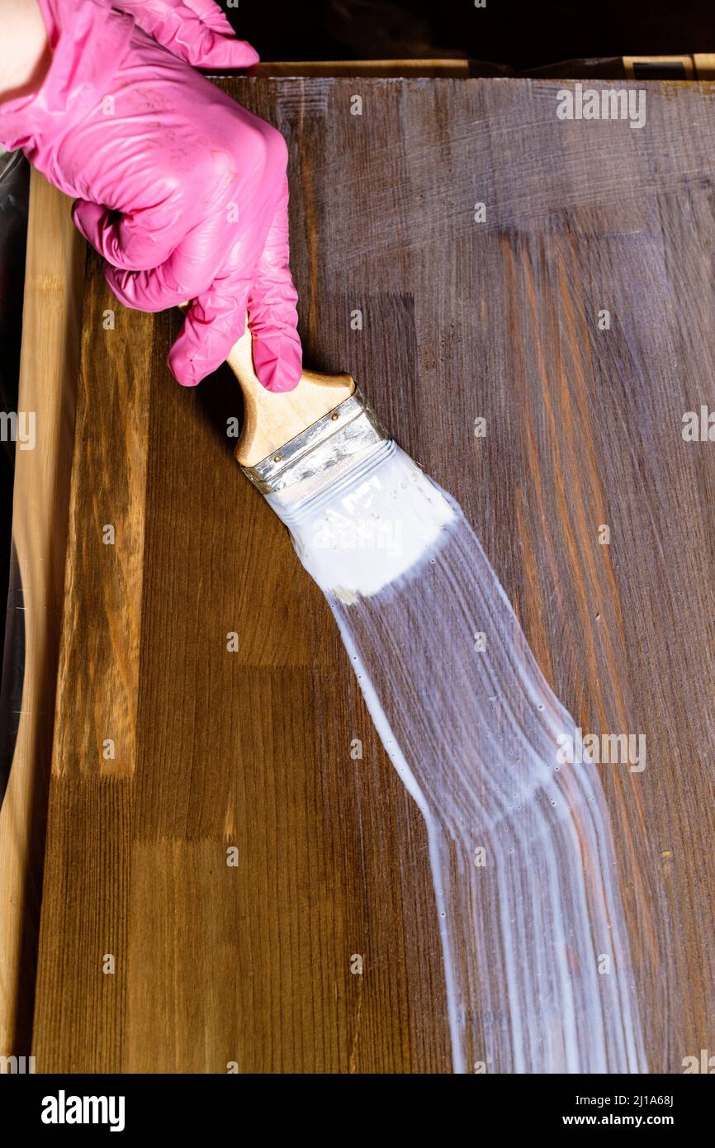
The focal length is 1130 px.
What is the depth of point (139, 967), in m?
0.39
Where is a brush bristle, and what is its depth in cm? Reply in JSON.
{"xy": [364, 523], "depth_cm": 41.9}
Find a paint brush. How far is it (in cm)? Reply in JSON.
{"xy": [338, 480], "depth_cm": 41.5}
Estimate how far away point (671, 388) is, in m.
0.44
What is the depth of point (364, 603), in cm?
41.5
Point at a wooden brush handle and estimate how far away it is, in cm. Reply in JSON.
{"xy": [280, 406], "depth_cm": 40.4}
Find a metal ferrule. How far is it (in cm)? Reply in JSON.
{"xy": [320, 446], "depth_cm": 40.8}
